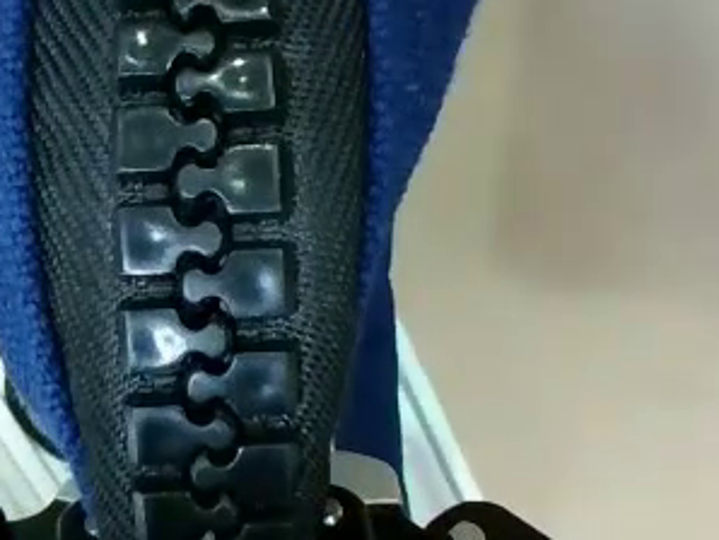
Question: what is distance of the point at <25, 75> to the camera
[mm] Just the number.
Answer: 65

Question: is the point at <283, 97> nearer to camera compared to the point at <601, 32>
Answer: Yes

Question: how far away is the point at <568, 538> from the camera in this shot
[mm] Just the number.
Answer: 352

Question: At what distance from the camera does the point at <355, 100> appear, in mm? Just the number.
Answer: 68

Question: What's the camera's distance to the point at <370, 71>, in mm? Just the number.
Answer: 68

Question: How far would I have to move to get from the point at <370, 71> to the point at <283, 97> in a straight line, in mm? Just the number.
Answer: 8

